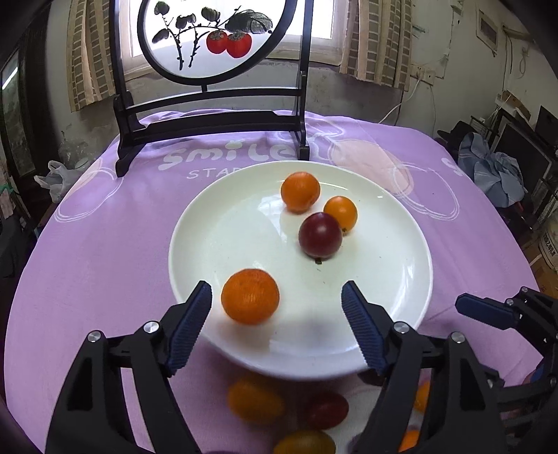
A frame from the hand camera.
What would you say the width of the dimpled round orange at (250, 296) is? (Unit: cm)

4.3 cm

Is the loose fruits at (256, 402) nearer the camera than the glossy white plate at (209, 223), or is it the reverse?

the loose fruits

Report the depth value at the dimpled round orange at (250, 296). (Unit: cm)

14.3 cm

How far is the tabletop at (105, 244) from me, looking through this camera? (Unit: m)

0.204 m

